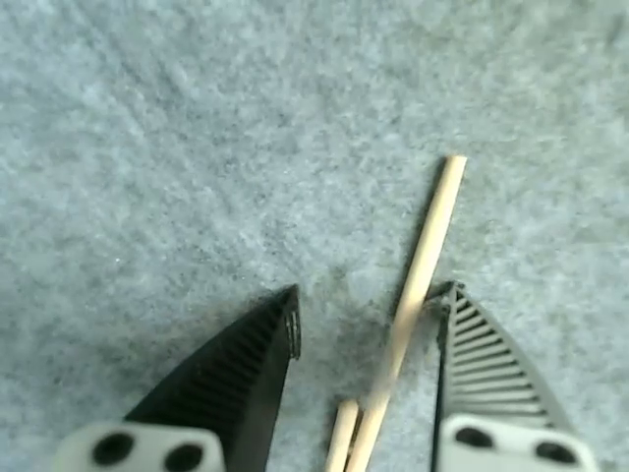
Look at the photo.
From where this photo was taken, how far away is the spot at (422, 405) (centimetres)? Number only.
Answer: 13.3
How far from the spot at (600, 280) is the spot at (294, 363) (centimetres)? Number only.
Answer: 8.4
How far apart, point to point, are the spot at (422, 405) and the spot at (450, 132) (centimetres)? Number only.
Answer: 8.0
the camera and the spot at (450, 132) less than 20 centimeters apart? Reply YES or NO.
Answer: YES
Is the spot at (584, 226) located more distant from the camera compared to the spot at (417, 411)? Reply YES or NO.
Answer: NO
